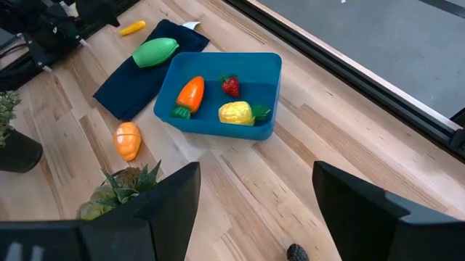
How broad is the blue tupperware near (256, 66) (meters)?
0.133 m

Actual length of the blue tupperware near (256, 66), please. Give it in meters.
0.191 m

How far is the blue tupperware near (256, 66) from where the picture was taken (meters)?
0.386 m

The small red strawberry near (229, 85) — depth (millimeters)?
397 mm

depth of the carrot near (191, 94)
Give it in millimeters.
400 mm

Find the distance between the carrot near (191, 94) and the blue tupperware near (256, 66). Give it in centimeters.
11.8 cm

